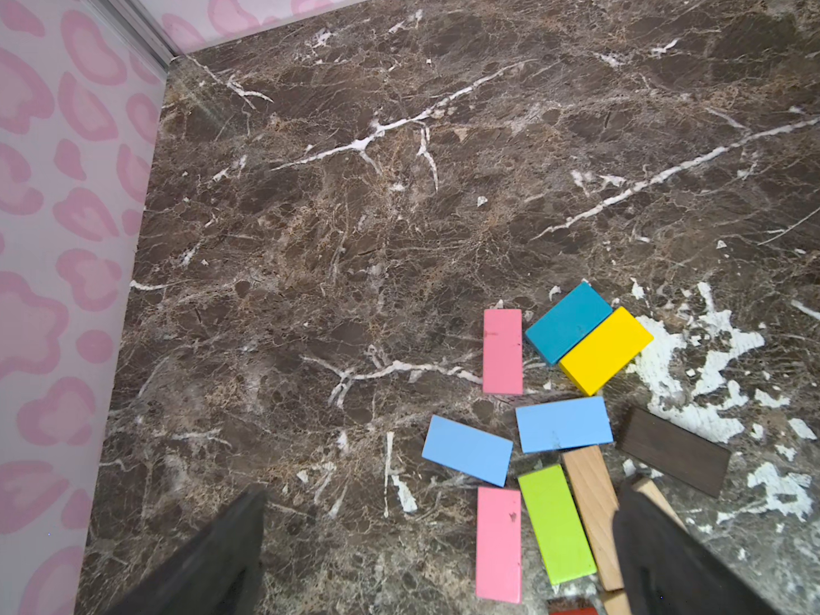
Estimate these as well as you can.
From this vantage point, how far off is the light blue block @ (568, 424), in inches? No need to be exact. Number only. 10
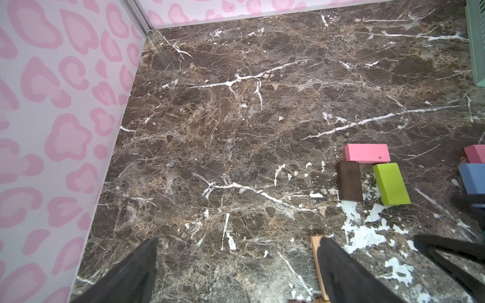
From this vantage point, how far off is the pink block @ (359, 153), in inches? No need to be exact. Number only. 11
